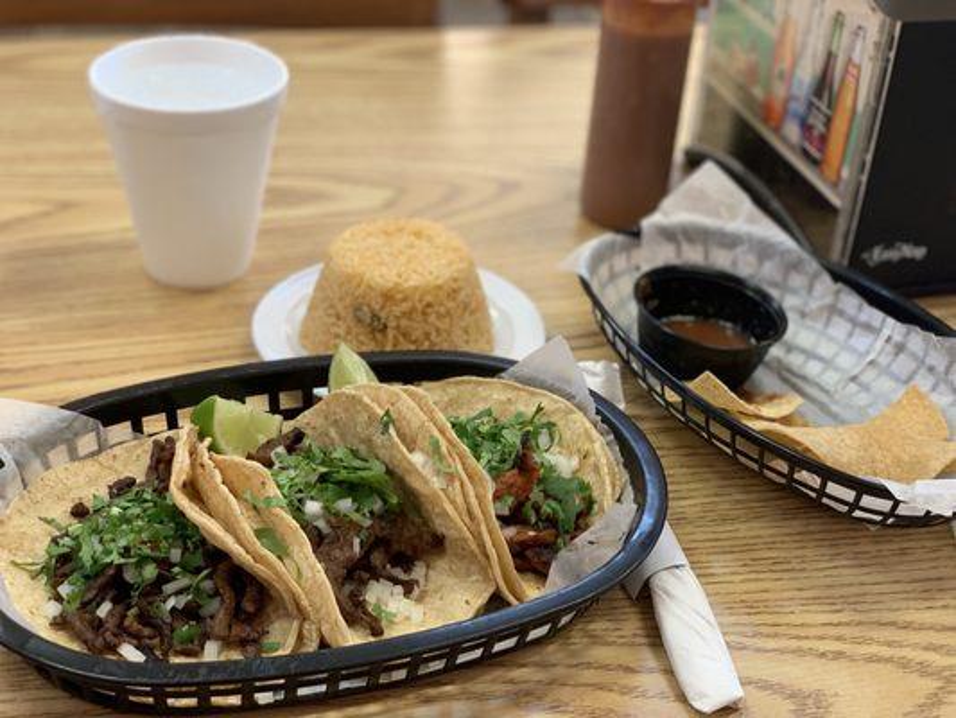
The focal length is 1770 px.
Work out whether the white ceramic plate or the black oval plastic basket @ (747, 438) is the more distant one. -> white ceramic plate
How far is the white paper liner in basket @ (816, 315) from where the picture was taken? [millimetres] Roughly is fine. -> 819
Give me a length estimate for the styrofoam cup @ (192, 148). [millimetres] Roughly is fine. -> 115
I'm curious how long the white ceramic plate is. [millimetres] Roughly is fine. -> 132
Measure the black oval plastic basket @ (747, 438) to the styrofoam cup @ (192, 148), straight line. [millimetres] Roughly is fine. -> 277
What depth would a depth sensor at the camera report for the white paper napkin @ (677, 598)? [millimetres] Roughly is fine. -> 664
